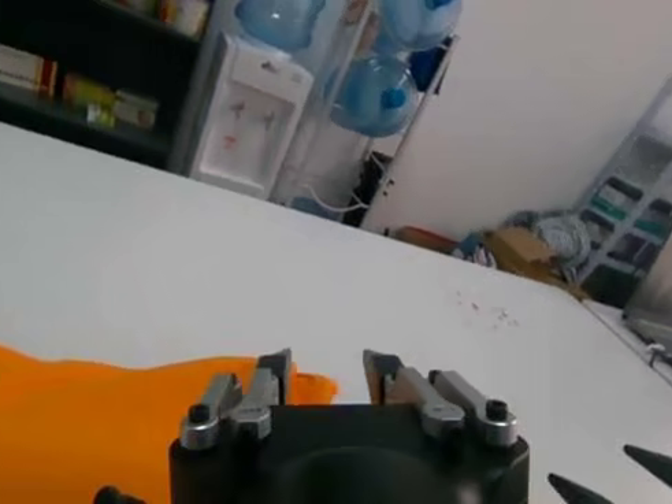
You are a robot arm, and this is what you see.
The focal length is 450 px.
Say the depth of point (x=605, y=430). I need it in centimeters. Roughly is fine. About 52 cm
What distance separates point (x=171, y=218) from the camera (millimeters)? About 496 mm
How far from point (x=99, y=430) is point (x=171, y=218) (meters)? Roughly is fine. About 0.29 m
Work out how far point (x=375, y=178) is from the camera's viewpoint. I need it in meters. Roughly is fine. About 1.97 m
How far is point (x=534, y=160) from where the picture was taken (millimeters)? About 2358 mm
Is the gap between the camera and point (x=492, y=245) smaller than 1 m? No
